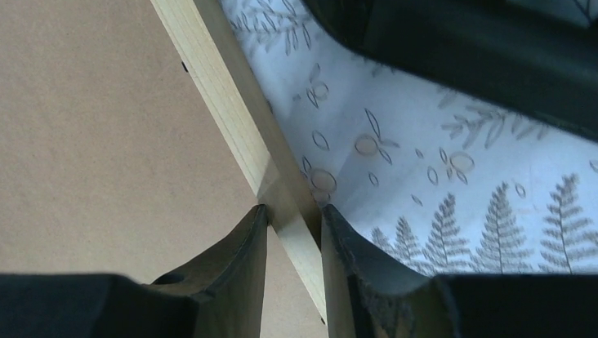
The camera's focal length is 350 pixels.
Q: Estimate the distance between the camera and the wooden rail @ 216,74. [cm] No need to be exact. Reply in plain English.
A: 12 cm.
Q: What depth does the camera see point 39,4 at (cm)? No need to be exact. Reply in plain English.
A: Roughly 14 cm from the viewpoint.
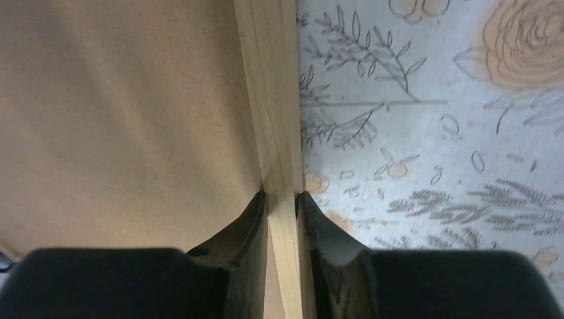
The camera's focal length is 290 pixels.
Q: Estimate the distance between the camera and the tabletop @ 432,133. [cm] No need to be exact. Reply in plain English.
A: 13 cm.
Q: What depth does the camera see point 137,169 at (cm)? No need to be exact. Reply in plain English.
A: Roughly 19 cm from the viewpoint.
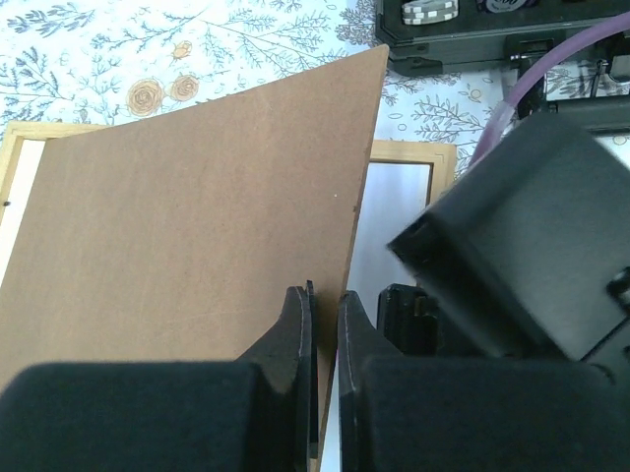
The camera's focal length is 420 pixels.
Q: Estimate the distance between the camera and point 218,40. [cm] No need to be exact. Reply in plain English.
A: 39 cm.
Q: What depth does the camera see the backing board @ 183,226 at (cm)? No need to be exact. Reply in plain English.
A: Roughly 20 cm from the viewpoint.
